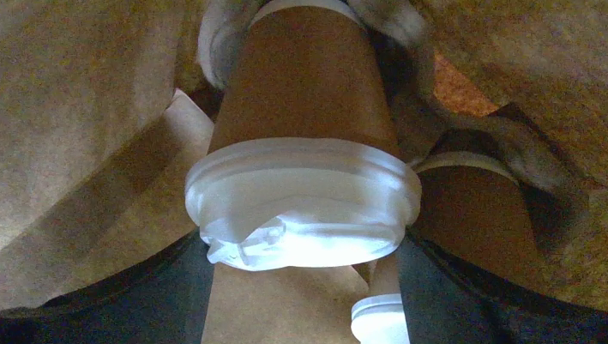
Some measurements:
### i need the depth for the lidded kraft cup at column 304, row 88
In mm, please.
134mm

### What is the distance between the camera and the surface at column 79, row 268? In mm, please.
188mm

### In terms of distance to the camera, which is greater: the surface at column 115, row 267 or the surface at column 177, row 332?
the surface at column 115, row 267

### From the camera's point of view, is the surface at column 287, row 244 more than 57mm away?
yes

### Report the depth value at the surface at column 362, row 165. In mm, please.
111mm

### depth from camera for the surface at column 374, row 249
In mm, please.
124mm

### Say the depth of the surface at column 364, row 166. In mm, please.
111mm

